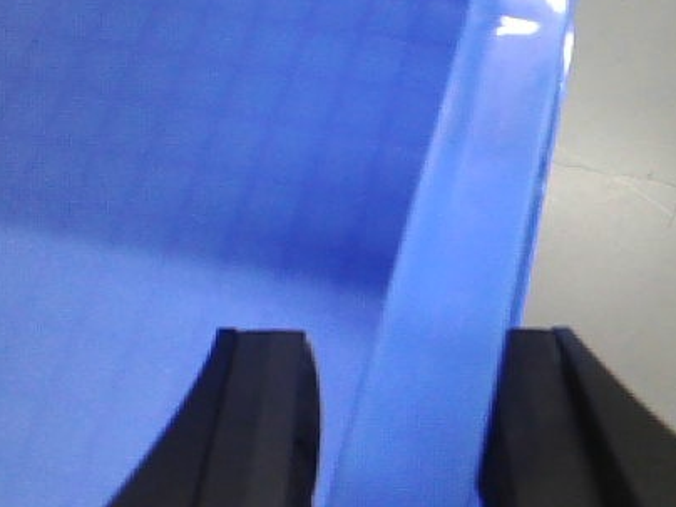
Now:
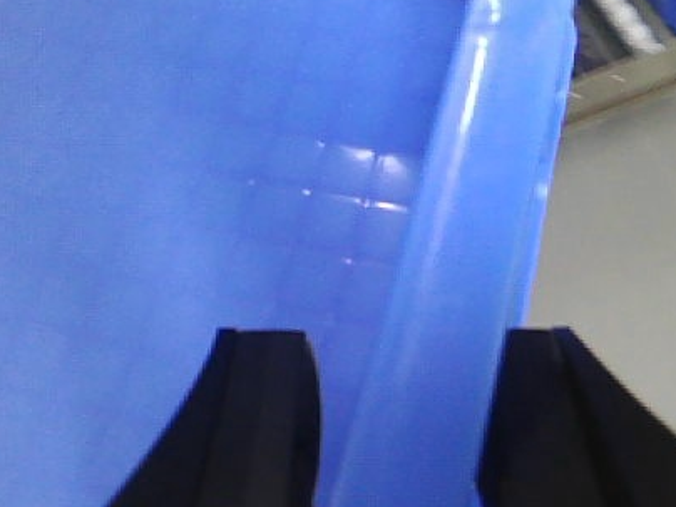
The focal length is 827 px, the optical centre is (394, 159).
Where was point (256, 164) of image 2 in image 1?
[255, 163]
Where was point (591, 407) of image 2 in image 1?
on the gripper
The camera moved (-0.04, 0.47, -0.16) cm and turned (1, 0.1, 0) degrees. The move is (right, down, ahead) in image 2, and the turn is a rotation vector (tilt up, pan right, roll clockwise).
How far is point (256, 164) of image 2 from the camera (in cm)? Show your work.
Same point in image 1: (255, 163)
Lens distortion: small
With the camera's turn undone = (255, 163) rotated by (-1, -0.1, 0) degrees = (253, 177)
Shift in y = 177 - 164 = 13 px
Pixels from centre = 177 - 159 = 18 px
Depth = (focal length · move down - pixels from centre · move ahead) / shift = (827 · 0.47 - 18 · (-0.16)) / 13 = (388.69 - (-2.88)) / 13 = 391.57 / 13 = 30.1 cm
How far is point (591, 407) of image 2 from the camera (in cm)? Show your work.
Same point in image 1: it moves with the camera, so can't triangulate
Estimated depth ≈ 9.3 cm
